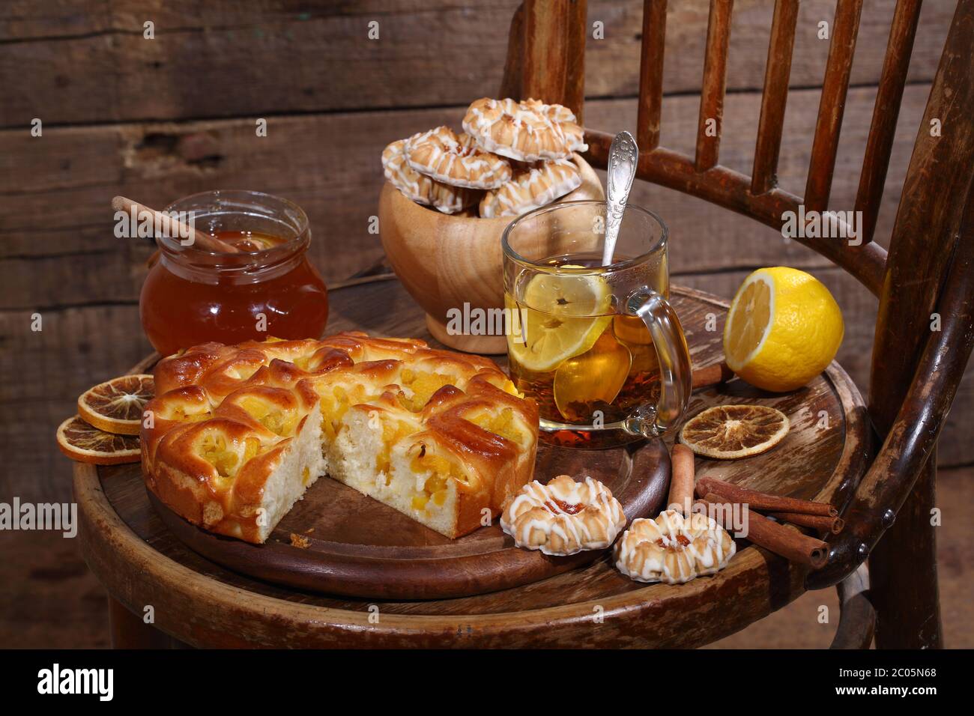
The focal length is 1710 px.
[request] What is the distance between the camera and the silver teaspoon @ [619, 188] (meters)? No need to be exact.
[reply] Roughly 0.92 meters
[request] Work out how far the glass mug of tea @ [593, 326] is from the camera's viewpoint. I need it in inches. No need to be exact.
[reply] Roughly 34 inches
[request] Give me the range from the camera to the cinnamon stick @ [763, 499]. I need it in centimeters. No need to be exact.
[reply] Roughly 82 centimeters
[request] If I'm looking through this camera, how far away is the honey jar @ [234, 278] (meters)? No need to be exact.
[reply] Roughly 0.94 meters
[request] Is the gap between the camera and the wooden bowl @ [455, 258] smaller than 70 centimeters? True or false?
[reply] False
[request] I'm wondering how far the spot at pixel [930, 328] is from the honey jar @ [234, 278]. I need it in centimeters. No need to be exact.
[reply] Roughly 37 centimeters
